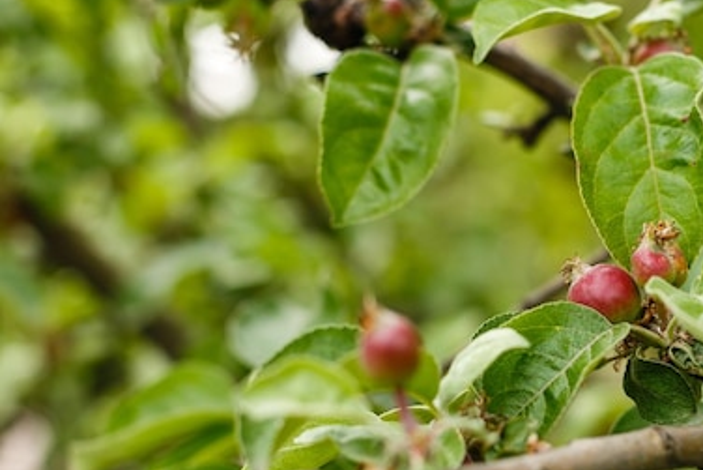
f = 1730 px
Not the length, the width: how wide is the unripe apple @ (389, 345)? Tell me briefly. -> About 1.3 centimetres across.
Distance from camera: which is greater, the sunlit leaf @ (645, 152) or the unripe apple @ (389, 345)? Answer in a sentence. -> The sunlit leaf is further.
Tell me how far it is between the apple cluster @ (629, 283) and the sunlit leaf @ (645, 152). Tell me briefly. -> Just about 4.0 centimetres.
